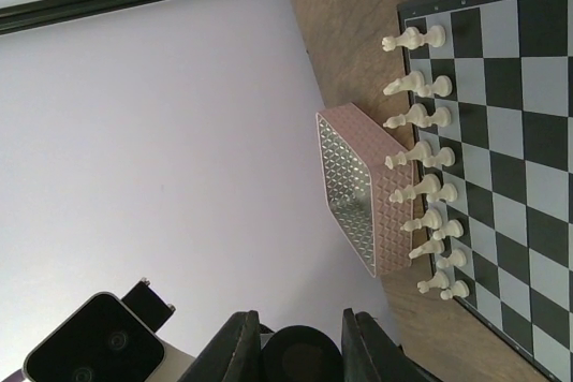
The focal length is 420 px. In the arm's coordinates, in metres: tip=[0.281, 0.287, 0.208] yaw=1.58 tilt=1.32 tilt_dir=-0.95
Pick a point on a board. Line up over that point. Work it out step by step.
Board: at (538, 56)
Going straight down, the gripper lands at: (301, 335)
Gap right in the picture ≈ -0.115 m (as if seen from straight overhead; perspective puts the point's pixel right of the landing spot)
Gap up in the picture ≈ -0.062 m (as if seen from straight overhead; perspective puts the point's pixel above the landing spot)
Picture right, in the arm's axes = (cos(yaw), sin(yaw)) = (cos(1.58), sin(1.58)) = (-0.009, 1.000)
Picture up, in the arm's axes = (-sin(yaw), cos(yaw)) = (-1.000, -0.009)
Move = gap right × picture right + gap up × picture up = -0.115 × (-0.009, 1.000) + (-0.062) × (-1.000, -0.009) = (0.063, -0.114) m
Goal = tip + move = (0.281, 0.287) + (0.063, -0.114) = (0.344, 0.173) m
Length of the move = √(0.063² + (-0.114)²) = 0.130 m
Already lined up (within 0.02 m)? 0.130 ≥ 0.02, so no
